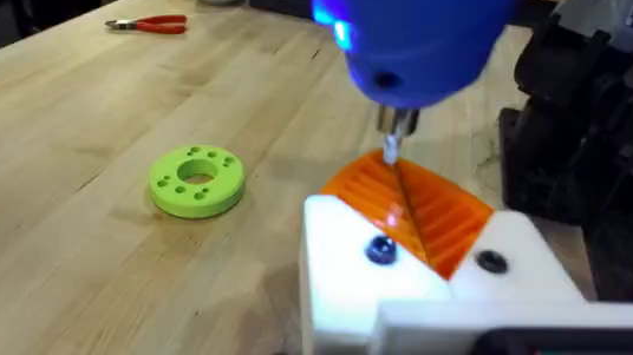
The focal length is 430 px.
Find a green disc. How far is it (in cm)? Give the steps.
Location: (197, 172)
Edge pixels: (149, 181), (243, 181)
Span in the image = 243 − 149 = 94 px
Physical span ≈ 8.5 cm
Distance from the camera = focal length × physical span / span in the image = 430 × 8.5 / 94 = 38.9 cm
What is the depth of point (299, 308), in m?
0.319
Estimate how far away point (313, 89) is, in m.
0.592
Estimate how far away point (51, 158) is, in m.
0.438
